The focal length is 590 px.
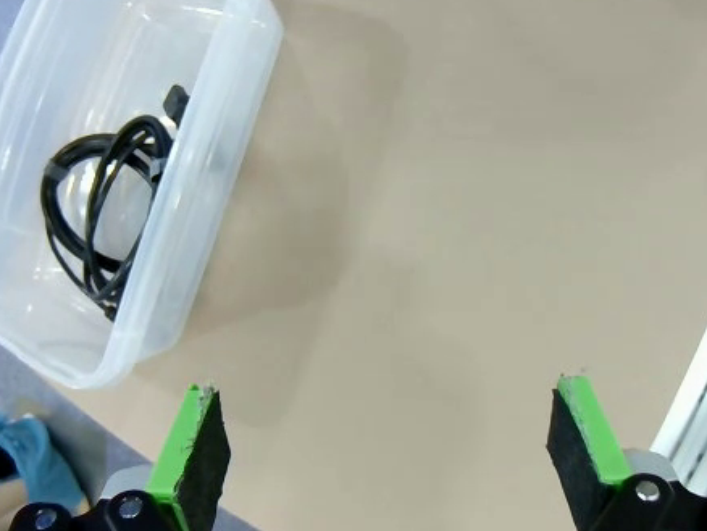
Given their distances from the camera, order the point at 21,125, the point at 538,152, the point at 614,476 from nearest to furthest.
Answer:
the point at 614,476
the point at 538,152
the point at 21,125

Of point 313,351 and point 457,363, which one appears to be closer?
point 457,363

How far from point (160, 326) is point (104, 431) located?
4.447 feet

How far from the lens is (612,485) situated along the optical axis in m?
0.096

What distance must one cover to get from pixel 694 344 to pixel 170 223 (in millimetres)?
370

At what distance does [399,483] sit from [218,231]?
0.796 feet

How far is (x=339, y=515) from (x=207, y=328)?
0.600ft

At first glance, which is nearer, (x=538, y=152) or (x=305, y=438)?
(x=538, y=152)

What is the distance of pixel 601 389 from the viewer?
384mm

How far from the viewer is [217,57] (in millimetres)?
347

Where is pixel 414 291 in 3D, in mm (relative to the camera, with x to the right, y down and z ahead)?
(44, 19, 422)

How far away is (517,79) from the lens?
406mm

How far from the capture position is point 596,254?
38.9 centimetres

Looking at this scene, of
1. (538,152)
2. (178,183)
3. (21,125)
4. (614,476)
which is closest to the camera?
(614,476)

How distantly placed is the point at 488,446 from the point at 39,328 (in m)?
0.376

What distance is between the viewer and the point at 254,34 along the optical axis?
0.389m

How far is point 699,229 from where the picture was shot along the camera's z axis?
14.52 inches

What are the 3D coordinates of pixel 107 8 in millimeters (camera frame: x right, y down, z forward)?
(-225, -228, 461)

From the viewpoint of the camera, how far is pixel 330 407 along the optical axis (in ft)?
1.429

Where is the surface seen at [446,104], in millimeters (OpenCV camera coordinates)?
(68, -120, 419)

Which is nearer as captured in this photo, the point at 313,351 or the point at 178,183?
the point at 178,183

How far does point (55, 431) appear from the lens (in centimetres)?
160.6

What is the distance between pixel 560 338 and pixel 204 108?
0.941 ft
